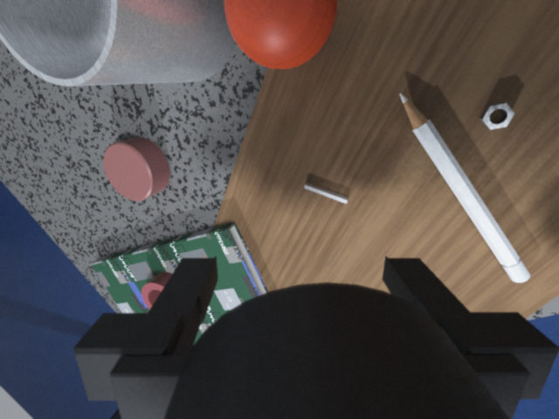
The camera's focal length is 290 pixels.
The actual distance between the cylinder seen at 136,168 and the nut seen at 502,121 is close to 0.260 m.
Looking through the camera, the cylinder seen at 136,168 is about 0.245 m away.
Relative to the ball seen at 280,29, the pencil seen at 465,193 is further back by 0.042 m.
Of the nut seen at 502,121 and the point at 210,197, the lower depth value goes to the nut seen at 502,121.
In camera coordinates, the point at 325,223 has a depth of 0.231 m.
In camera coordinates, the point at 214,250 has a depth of 0.268 m.
